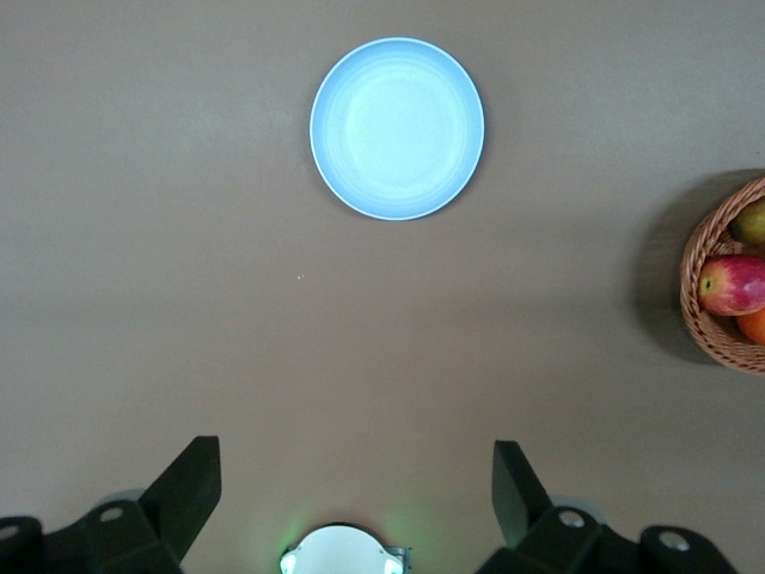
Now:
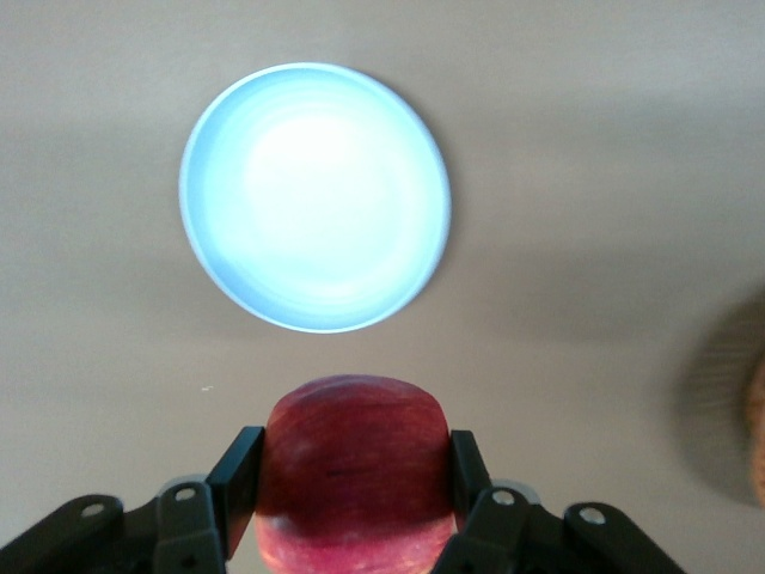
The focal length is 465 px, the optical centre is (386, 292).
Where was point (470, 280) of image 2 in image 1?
[494, 188]
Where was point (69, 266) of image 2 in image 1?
[212, 179]
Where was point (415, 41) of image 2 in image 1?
[464, 30]
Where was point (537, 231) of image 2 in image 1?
[538, 153]
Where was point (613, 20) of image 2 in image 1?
[581, 21]
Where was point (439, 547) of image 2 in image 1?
moved
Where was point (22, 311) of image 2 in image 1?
[168, 216]
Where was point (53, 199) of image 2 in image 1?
[210, 130]
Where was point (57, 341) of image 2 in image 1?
[191, 239]
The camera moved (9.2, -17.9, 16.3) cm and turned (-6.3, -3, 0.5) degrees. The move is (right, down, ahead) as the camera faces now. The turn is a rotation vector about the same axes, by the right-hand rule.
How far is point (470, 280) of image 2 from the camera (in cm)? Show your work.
In image 1: (494, 188)
Lens distortion: small
Without the rotation = (494, 188) rotated by (6.3, 3, -0.5) degrees = (523, 130)
Shift in y = 130 - 280 = -150 px
Pixels from centre = 130 - 292 = -162 px
Depth = (focal length · move down - pixels from centre · move ahead) / shift = (465 · (-17.9) - (-162) · 16.3) / (-150) = (-8323.5 - (-2640.6)) / (-150) = -5682.9 / (-150) = 37.9 cm
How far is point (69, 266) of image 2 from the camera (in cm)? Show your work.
In image 1: (212, 179)
Lens distortion: small
Without the rotation = (212, 179) rotated by (6.3, 3, -0.5) degrees = (233, 127)
Shift in x = 233 - 69 = 164 px
Pixels from centre = 233 - 386 = -153 px
Depth = (focal length · move right - pixels from centre · move ahead) / shift = (465 · 9.2 - (-153) · 16.3) / 164 = (4278 - (-2493.9)) / 164 = 6771.9 / 164 = 41.3 cm
